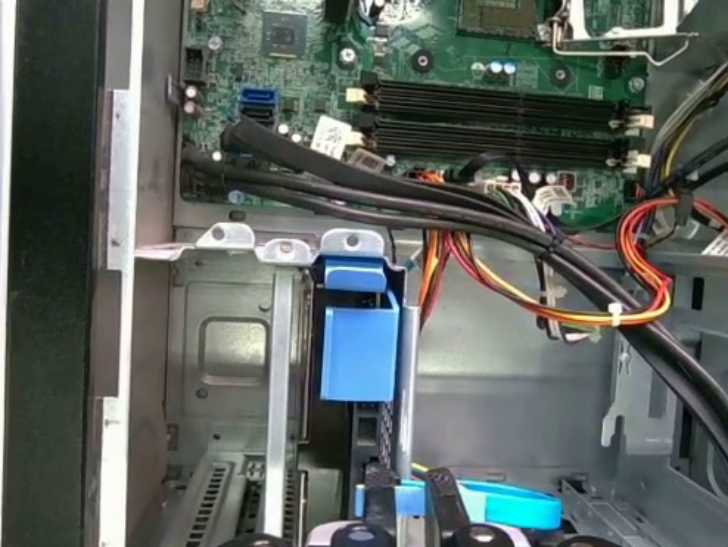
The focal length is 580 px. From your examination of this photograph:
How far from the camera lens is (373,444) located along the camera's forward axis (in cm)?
17.1

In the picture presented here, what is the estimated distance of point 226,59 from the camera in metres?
0.288

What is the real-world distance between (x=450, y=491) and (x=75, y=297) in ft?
0.330

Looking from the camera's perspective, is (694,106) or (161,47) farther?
(694,106)

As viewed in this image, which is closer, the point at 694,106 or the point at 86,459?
the point at 86,459

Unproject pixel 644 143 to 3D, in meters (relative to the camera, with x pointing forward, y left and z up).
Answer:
(0.301, -0.147, 0.068)

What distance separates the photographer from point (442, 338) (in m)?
0.328

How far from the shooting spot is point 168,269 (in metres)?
0.300

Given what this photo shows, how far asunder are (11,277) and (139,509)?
0.468 feet

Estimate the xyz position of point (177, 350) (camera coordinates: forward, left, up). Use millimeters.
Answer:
(308, 98, -40)

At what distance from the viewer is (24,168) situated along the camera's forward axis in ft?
0.443

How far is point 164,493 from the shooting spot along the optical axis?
27.4 centimetres

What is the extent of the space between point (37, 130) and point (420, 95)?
0.651 ft

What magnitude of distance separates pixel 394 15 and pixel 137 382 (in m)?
0.216

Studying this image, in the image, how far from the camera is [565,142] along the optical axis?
11.98 inches

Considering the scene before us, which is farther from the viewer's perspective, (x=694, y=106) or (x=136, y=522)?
(x=694, y=106)

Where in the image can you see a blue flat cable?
(504, 504)

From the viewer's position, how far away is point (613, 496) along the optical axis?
326 mm
